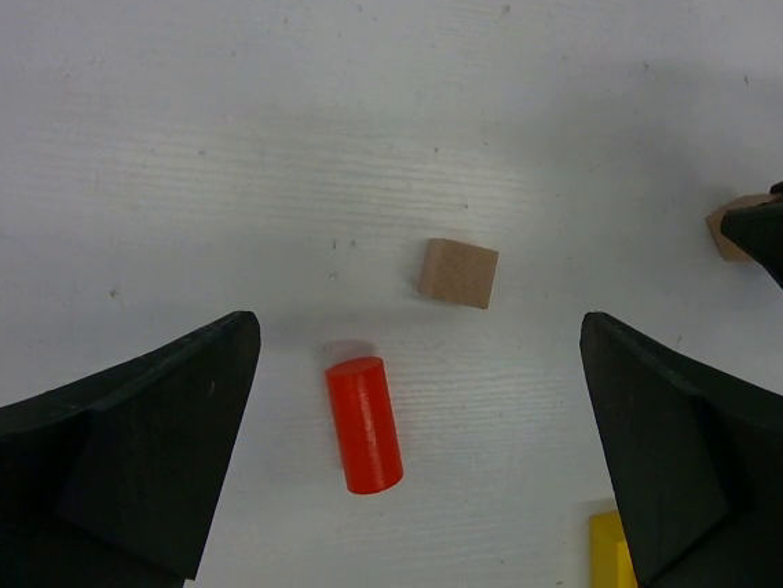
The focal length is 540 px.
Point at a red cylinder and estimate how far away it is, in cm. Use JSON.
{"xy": [357, 382], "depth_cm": 21.0}
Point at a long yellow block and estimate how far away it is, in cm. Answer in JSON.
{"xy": [610, 557], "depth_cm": 24.8}
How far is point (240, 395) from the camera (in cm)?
13.7
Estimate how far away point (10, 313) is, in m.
0.199
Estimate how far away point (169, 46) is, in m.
0.209
